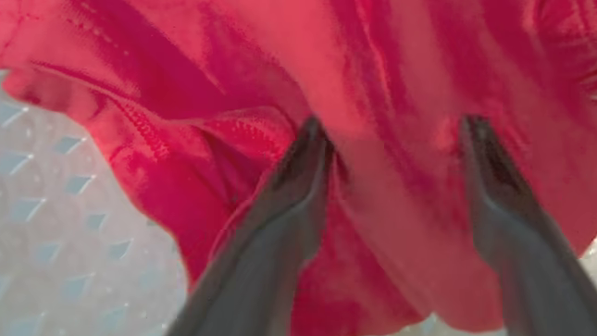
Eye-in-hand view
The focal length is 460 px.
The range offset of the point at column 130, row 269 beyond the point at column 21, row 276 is 2.0 centimetres.
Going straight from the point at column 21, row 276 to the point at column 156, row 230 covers 3.8 centimetres.
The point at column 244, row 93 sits 12.1 centimetres from the camera.
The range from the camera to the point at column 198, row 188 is 14.3 centimetres.
